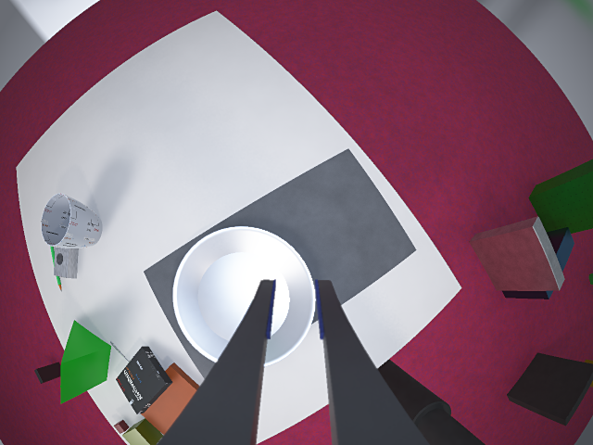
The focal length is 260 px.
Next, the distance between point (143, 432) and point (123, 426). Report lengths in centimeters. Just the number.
7
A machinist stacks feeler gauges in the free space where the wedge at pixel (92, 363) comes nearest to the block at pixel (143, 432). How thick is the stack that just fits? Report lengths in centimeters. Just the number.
10
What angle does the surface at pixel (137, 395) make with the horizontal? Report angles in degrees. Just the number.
19
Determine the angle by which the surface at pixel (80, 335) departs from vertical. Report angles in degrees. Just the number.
0
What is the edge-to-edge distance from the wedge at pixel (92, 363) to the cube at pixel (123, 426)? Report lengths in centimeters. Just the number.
9
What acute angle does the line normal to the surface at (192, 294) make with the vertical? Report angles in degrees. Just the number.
23
